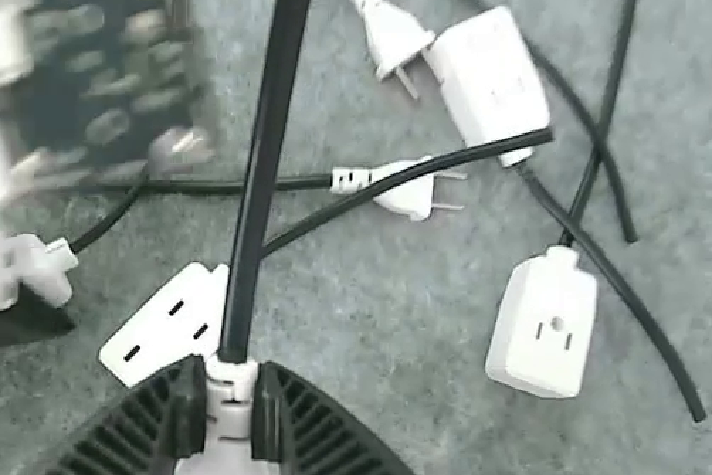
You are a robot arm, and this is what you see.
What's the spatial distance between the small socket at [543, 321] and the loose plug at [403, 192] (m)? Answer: 0.071
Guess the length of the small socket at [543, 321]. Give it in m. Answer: 0.059
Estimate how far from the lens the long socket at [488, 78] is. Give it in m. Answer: 0.241
